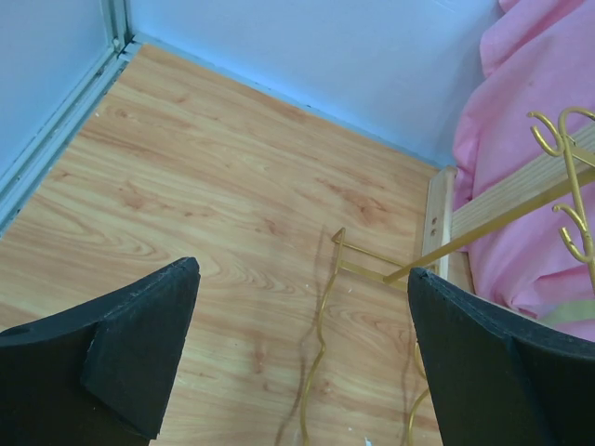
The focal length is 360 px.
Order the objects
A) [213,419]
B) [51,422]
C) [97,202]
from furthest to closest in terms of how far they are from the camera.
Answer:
[97,202]
[213,419]
[51,422]

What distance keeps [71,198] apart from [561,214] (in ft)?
1.974

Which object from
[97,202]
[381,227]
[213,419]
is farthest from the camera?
[381,227]

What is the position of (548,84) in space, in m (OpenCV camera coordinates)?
(0.292, -0.170, 0.428)

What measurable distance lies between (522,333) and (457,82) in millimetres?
570

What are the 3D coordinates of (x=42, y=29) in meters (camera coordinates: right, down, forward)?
(-0.322, -0.244, 0.444)

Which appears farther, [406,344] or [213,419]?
[406,344]

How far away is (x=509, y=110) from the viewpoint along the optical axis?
0.479 meters

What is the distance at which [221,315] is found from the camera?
1.459 feet

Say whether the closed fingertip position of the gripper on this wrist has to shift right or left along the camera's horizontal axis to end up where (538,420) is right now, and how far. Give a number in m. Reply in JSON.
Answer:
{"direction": "right", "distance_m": 0.045}

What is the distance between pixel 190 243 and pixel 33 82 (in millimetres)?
289

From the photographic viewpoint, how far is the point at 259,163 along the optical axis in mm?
559

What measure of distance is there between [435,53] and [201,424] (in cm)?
57.5

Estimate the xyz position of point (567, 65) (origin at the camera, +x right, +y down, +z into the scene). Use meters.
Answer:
(0.300, -0.182, 0.407)

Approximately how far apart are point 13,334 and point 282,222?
458 mm

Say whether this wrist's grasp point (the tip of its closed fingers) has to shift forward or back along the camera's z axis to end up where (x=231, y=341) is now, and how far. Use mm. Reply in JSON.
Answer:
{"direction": "forward", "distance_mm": 286}

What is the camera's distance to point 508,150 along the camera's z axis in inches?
19.50

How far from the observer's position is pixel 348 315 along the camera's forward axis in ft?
1.638

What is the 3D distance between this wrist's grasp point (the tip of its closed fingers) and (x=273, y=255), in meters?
0.355

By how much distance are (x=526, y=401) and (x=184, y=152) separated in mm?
522

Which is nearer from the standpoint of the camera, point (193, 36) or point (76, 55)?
point (76, 55)

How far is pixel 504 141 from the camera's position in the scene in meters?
0.498

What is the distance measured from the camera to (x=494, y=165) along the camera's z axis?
0.521 m

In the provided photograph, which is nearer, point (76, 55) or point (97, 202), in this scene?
point (97, 202)

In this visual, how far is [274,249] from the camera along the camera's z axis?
0.506 m

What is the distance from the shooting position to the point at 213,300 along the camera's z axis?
449 millimetres

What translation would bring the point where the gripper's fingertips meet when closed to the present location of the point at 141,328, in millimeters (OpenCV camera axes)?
(-44, 10, -49)
